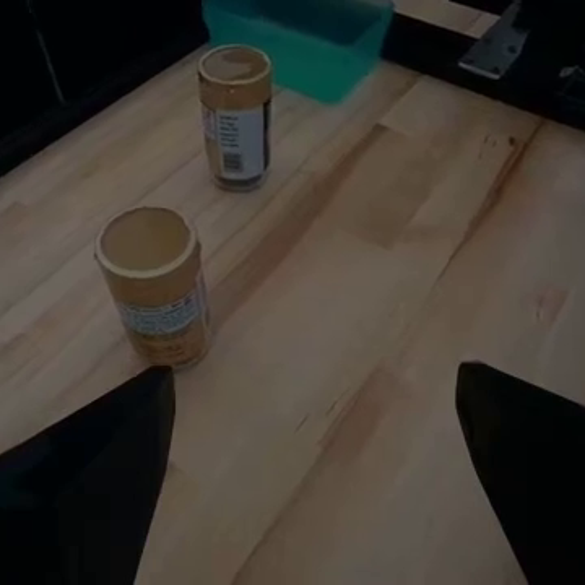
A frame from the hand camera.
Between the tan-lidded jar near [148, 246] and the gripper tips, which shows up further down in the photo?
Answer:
the gripper tips
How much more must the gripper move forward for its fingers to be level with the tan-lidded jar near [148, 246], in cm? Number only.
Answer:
19.7
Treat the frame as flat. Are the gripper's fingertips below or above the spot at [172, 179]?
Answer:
below
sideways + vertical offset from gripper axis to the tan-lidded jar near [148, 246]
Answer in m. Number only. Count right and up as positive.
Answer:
-0.081, -0.020
